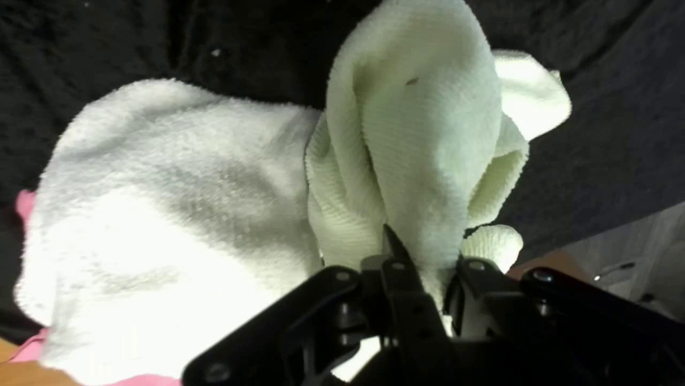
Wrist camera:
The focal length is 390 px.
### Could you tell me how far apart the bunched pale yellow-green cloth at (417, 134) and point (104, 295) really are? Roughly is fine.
approximately 18 centimeters

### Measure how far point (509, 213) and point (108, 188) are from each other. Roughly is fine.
approximately 34 centimeters

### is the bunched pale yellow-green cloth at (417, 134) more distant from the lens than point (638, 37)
no

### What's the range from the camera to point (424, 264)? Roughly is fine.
approximately 14 centimeters

